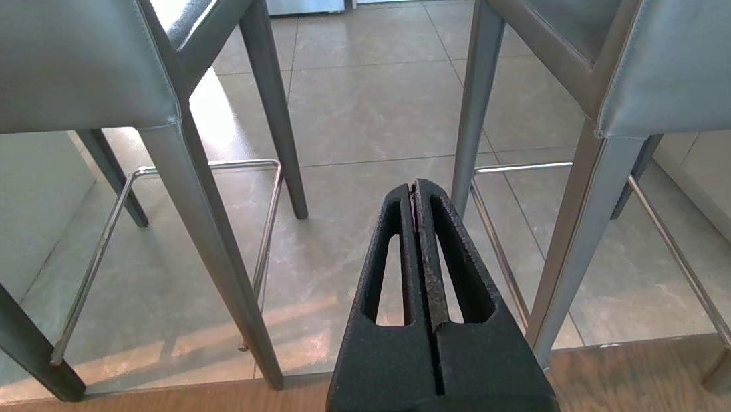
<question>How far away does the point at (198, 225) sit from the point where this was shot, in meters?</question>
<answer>Approximately 0.478 m.</answer>
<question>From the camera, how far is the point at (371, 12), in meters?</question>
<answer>Approximately 1.972 m.</answer>
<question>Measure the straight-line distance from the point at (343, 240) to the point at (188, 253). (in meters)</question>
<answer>Approximately 0.346 m.</answer>
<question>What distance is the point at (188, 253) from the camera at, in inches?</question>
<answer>Approximately 38.1 in.</answer>
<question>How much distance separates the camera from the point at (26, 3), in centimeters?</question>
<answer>Approximately 31.2 cm.</answer>
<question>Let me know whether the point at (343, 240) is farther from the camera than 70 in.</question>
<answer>No.</answer>
